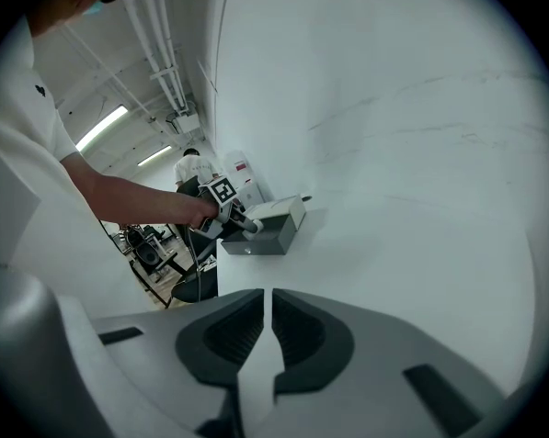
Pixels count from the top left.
Distance, the surface at 200,200 to the surface at 159,167?
approximately 4.333 m
Is the surface at 170,141 or the surface at 200,200 the nearer one?
the surface at 200,200
What depth would a depth sensor at the camera report for the surface at 148,199?
approximately 0.243 m
dist the surface at 139,210 to the surface at 229,263?
approximately 0.268 m
What is the range offset of the surface at 159,167 behind the surface at 139,210?
approximately 2.854 m
Given the surface at 299,168 and the surface at 229,263, return the one closer to the camera.
the surface at 229,263
